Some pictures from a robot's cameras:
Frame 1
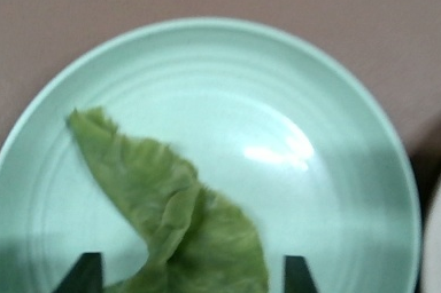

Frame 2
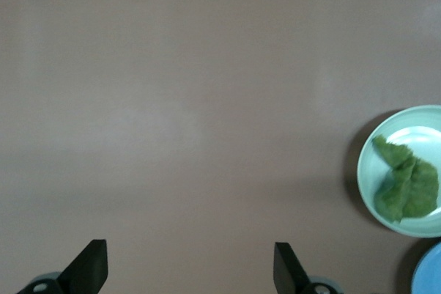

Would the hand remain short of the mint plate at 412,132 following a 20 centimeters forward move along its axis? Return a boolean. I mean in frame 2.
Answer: True
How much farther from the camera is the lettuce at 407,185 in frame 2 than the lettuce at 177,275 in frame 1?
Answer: 23.0 centimeters
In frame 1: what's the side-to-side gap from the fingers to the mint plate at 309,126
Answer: Right by 5.4 centimeters
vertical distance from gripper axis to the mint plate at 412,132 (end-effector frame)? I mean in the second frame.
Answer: Up by 6.2 centimeters
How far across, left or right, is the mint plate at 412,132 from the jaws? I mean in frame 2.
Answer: Right by 32.7 centimeters
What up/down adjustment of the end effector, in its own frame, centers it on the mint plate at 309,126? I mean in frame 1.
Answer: Up by 5.4 centimeters
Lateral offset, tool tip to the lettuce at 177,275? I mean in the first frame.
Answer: Left by 0.9 centimeters
